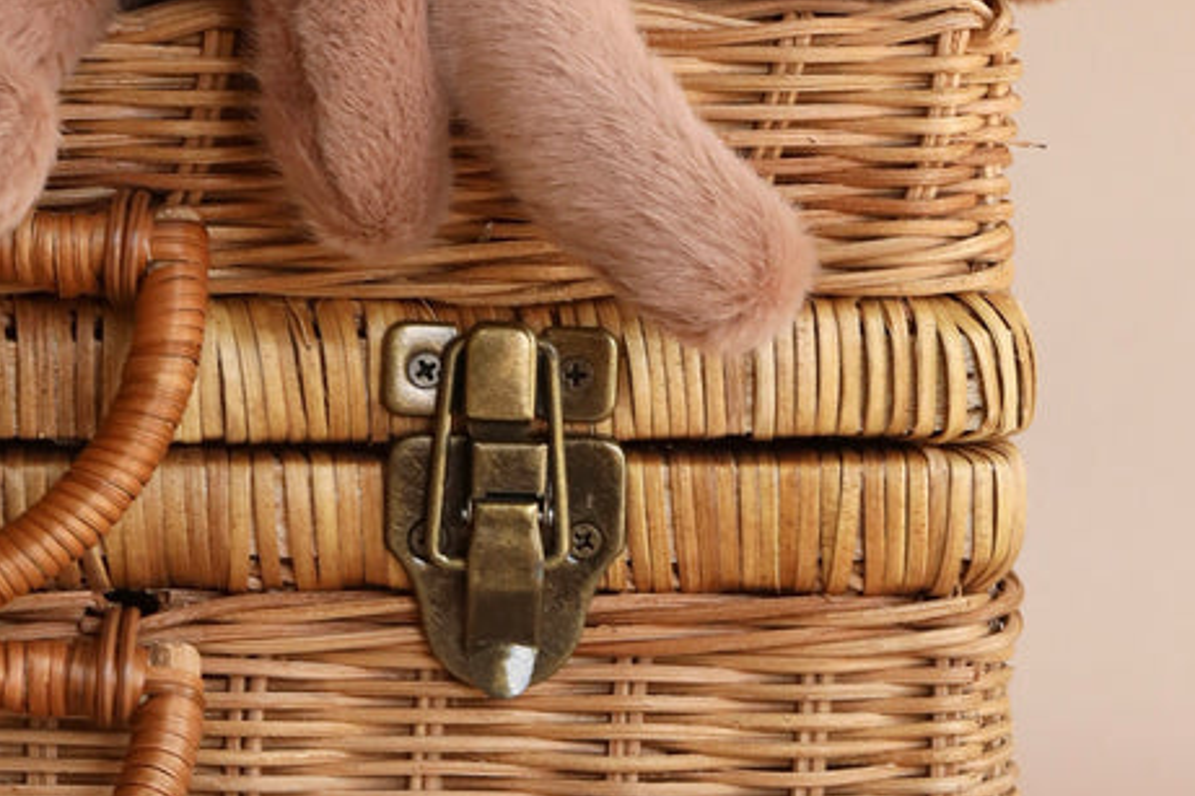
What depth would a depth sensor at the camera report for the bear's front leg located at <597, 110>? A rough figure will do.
27 inches

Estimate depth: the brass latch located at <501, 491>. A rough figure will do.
28 inches

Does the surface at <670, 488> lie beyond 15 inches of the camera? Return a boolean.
True

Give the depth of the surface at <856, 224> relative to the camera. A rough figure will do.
28 inches

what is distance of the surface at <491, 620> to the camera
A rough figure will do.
28 inches

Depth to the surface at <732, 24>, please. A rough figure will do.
28 inches

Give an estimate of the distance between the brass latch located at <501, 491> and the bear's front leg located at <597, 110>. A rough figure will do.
3 inches

